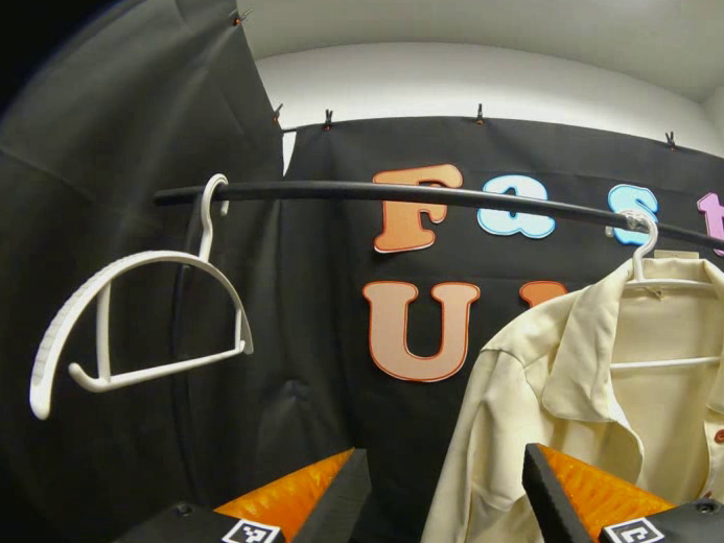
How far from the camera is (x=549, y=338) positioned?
1.045 ft

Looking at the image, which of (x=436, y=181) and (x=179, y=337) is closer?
(x=179, y=337)

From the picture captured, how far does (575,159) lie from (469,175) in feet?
1.286

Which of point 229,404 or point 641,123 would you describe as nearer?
point 229,404

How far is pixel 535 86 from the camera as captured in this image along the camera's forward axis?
1355 mm

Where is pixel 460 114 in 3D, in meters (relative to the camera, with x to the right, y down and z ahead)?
(0.355, -0.743, 1.193)

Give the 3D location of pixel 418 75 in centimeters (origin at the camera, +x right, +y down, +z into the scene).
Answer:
(21.6, -119.1, 148.5)

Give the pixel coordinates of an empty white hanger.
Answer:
[134, 315]

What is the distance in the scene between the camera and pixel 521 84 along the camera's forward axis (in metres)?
1.371

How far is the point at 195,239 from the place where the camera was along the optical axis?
30.0 cm

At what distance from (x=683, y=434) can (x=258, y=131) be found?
1.224 m

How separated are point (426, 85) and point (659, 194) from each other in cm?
124.5

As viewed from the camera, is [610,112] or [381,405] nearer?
[381,405]

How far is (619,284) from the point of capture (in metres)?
0.270

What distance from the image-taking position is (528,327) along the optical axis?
0.337 meters

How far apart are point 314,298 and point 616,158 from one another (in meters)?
1.183

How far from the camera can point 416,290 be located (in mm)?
928

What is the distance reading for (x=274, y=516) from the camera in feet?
0.256
